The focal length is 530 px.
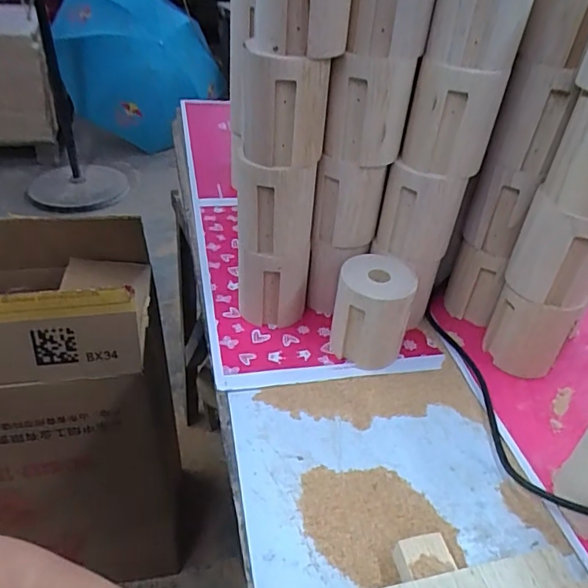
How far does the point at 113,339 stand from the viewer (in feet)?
2.22

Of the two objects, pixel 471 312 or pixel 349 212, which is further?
pixel 471 312

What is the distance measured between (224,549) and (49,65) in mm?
2068

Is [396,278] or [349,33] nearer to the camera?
[349,33]

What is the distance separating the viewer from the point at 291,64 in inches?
18.07

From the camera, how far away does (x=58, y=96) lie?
2310 mm

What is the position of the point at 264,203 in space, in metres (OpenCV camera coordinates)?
(-0.030, -0.092, 0.537)

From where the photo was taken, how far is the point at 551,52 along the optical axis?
1.615ft

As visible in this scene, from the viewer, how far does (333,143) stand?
53.5 cm

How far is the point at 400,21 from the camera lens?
0.48 meters

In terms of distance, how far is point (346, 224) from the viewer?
57.4 cm

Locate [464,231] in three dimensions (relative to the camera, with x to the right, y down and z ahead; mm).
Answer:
(202, -74, 623)

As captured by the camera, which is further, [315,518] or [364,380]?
[364,380]

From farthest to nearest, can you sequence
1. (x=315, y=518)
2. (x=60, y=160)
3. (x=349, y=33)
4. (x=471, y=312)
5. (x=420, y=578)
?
(x=60, y=160) → (x=471, y=312) → (x=349, y=33) → (x=315, y=518) → (x=420, y=578)

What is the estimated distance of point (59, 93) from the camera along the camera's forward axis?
2262 mm

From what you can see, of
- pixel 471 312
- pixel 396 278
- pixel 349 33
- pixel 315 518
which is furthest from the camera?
pixel 471 312

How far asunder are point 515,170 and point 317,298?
0.26 metres

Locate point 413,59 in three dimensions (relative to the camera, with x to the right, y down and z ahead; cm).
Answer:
(11.3, -22.0, 49.3)

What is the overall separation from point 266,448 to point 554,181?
364 millimetres

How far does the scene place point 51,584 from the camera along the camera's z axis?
0.862ft

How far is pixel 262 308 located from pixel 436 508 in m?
0.28

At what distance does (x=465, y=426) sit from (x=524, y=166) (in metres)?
0.27

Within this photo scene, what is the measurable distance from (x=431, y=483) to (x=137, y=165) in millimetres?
2500
